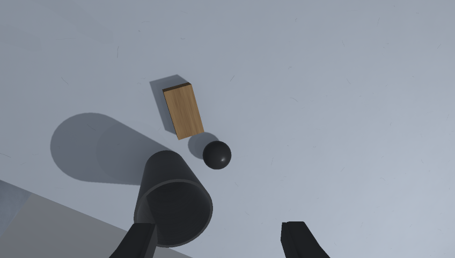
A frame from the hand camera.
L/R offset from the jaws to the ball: 0.4 centimetres to the left
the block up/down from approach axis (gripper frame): 0.6 centimetres up
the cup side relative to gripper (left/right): left
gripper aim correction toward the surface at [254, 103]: 5.1 centimetres to the right, then 0.3 centimetres up
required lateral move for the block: left
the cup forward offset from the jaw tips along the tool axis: 19.4 centimetres
